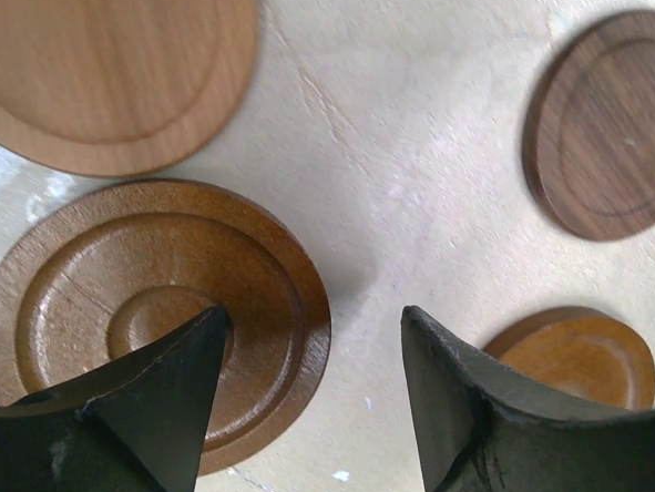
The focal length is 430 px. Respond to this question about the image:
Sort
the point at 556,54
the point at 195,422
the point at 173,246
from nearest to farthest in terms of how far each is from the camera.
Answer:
the point at 195,422
the point at 173,246
the point at 556,54

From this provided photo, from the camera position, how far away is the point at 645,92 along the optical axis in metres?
0.17

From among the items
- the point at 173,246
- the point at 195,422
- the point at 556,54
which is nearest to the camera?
the point at 195,422

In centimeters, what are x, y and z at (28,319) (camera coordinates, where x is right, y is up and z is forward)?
(-9.3, -2.3, 13.5)

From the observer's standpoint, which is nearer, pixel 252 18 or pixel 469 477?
pixel 469 477

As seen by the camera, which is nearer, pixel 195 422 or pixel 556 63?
pixel 195 422

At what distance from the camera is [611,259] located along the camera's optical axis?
0.19 metres

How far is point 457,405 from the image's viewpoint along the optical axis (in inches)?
3.38

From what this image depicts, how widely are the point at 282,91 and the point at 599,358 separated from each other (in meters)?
0.18

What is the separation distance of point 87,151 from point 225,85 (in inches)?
1.76

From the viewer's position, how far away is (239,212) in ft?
0.45

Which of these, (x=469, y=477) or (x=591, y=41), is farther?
(x=591, y=41)

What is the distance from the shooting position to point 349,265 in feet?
0.53

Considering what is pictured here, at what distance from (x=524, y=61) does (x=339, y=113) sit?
7.3cm

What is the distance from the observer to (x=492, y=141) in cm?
16.2

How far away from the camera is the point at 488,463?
0.228 ft

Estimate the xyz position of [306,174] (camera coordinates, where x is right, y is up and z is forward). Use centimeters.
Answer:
(-0.7, 2.5, 14.9)

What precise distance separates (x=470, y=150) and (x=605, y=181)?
0.204 feet

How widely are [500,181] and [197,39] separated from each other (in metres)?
0.12

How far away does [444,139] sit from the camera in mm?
157

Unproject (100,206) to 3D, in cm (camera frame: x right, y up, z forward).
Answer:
(-6.8, 1.2, 13.0)

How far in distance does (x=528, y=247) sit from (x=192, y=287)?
5.29 inches

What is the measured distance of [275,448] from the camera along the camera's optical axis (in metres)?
0.18
